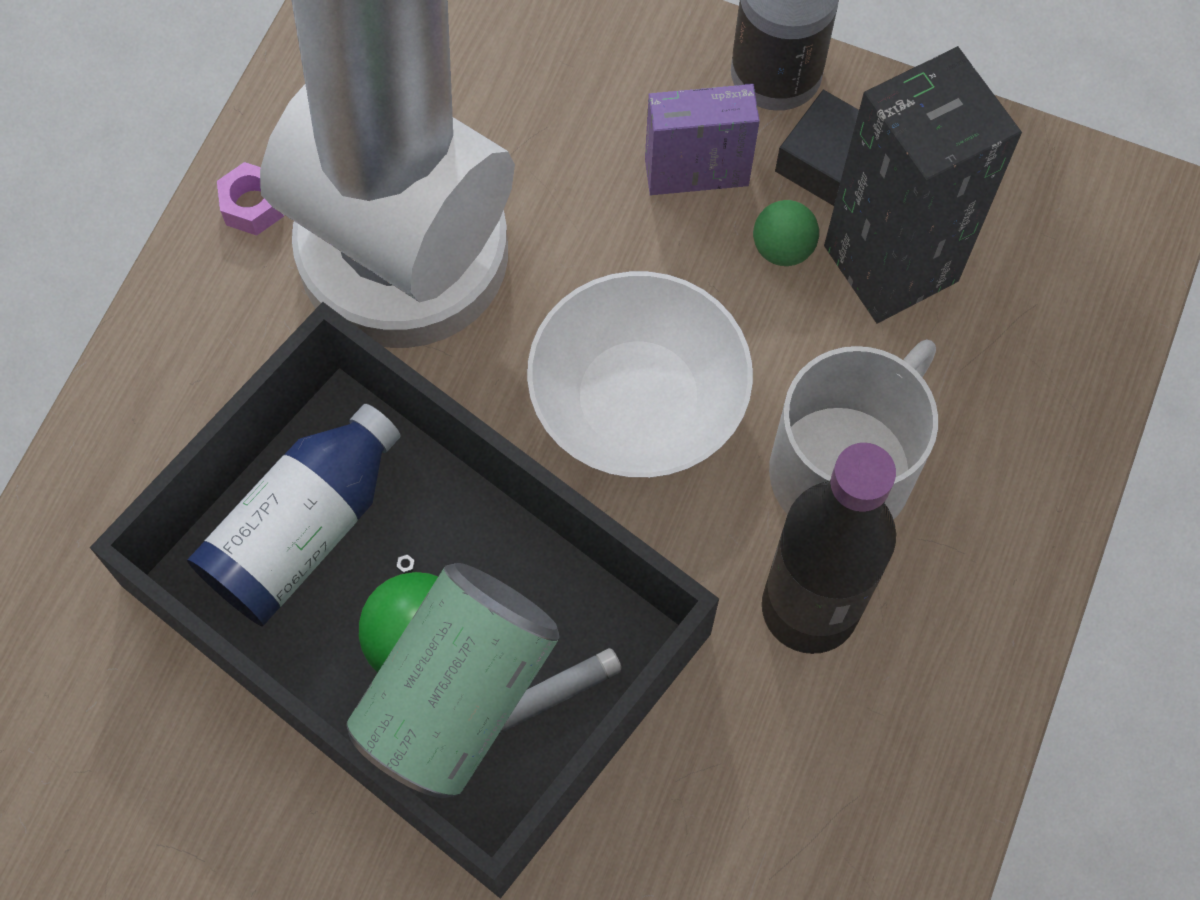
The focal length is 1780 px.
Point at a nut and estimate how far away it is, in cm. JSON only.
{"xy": [243, 215], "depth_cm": 116.0}
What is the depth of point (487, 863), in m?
0.955
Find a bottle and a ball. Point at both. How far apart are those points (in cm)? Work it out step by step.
Bottle: pixel (832, 553), depth ≈ 92.9 cm
Ball: pixel (786, 233), depth ≈ 113.6 cm
Gap in the image plane ≈ 19.2 cm
Depth gap = 113.6 − 92.9 = 20.7 cm
Straight-line distance = √(gap in the image plane² + depth gap²) = √(19.2² + 20.7²) = 28.2 cm
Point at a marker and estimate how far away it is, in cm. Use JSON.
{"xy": [564, 686], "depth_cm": 104.9}
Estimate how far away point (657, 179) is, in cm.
117.1
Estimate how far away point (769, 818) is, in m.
1.040
